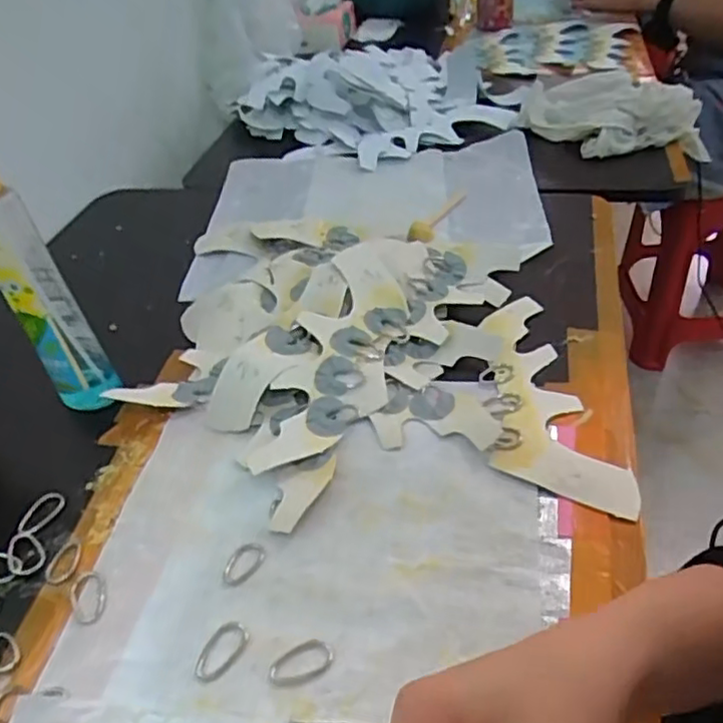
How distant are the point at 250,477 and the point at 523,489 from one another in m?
0.181

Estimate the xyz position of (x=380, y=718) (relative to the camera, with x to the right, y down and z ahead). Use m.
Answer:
(0.010, 0.180, 0.330)

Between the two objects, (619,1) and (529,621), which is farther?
(619,1)

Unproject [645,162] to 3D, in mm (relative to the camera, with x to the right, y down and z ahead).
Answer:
(344, -240, 784)

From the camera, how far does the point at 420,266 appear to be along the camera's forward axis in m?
0.595

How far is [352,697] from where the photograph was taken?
34.0cm

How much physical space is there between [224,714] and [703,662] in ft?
0.765

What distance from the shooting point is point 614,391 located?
1.603 ft

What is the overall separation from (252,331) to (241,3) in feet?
2.351

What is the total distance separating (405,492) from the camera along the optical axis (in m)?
0.435

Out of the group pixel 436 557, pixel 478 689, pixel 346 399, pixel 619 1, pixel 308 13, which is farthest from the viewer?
pixel 619 1

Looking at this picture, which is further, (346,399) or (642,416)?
(642,416)

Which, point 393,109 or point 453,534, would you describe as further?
point 393,109

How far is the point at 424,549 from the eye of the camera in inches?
15.83

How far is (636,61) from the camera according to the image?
1133 mm

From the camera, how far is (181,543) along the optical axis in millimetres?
430

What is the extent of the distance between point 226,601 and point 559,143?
67.9 cm

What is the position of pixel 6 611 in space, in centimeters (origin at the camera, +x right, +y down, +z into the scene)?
(-21.0, 14.9, 41.4)

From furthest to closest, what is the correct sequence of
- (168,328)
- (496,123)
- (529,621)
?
1. (496,123)
2. (168,328)
3. (529,621)

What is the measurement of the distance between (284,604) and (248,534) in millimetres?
54

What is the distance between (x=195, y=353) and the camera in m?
0.566

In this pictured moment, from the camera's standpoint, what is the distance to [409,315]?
0.545m

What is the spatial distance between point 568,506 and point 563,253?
1.009 ft
